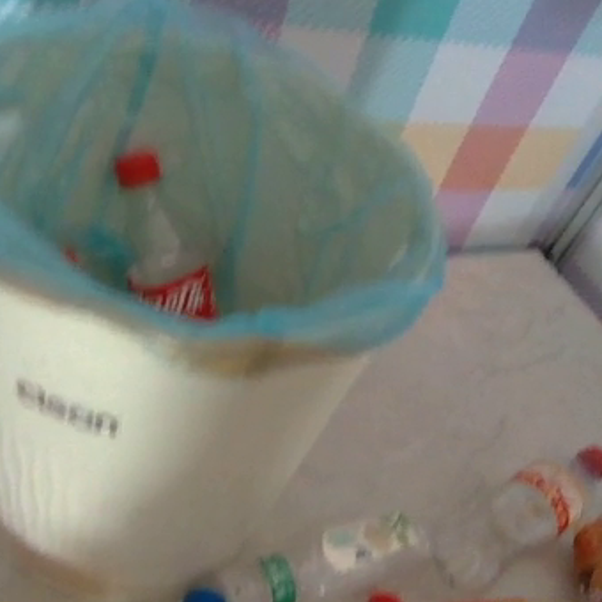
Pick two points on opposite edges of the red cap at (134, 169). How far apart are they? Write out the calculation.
Physical span ≈ 3.1 cm
Opposite edges: (114, 169), (160, 169)
Apparent span = 160 - 114 = 46 px
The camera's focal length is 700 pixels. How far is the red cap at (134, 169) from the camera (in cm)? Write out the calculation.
Distance = focal length * physical span / apparent span = 700 * 3.1 / 46 = 47.2 cm
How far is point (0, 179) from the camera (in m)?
0.41
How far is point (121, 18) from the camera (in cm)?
40.7
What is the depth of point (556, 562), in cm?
60.8
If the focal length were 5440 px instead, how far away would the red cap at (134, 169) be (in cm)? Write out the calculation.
Distance = focal length * physical span / apparent span = 5440 * 3.1 / 46 = 366.6 cm
